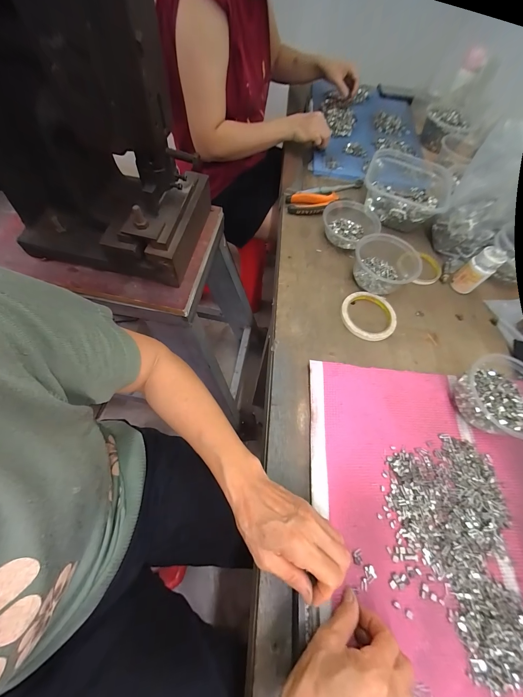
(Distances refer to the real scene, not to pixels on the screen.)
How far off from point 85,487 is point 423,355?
50.5 centimetres

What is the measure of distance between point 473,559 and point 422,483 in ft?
0.297

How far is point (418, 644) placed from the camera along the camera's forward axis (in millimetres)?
280

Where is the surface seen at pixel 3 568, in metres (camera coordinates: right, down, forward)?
(-0.193, 0.165, 0.201)

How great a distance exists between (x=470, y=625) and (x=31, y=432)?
0.472m

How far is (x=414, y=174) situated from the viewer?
0.652 m

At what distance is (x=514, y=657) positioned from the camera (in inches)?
10.97

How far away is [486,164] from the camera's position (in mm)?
474

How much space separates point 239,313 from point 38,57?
0.769 m

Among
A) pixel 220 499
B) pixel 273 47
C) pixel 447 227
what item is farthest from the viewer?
pixel 273 47

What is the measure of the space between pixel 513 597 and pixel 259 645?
0.291m

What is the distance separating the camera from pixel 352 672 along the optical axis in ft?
0.713

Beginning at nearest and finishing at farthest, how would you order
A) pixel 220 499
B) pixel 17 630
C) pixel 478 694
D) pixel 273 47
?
pixel 17 630 → pixel 478 694 → pixel 220 499 → pixel 273 47

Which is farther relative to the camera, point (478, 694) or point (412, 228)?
point (412, 228)

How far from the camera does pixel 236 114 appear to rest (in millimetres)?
688

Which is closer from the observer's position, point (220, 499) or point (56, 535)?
point (56, 535)

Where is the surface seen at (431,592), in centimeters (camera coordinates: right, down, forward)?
(19.1, 27.4, 30.1)

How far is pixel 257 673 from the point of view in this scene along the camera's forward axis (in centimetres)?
26.8

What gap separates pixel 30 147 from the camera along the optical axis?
40.0cm

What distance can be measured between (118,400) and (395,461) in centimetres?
91.6

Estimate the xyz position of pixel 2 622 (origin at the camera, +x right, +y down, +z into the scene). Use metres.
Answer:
(-0.193, 0.205, 0.200)

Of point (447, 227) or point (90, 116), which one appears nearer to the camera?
point (90, 116)

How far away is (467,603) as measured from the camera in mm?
298
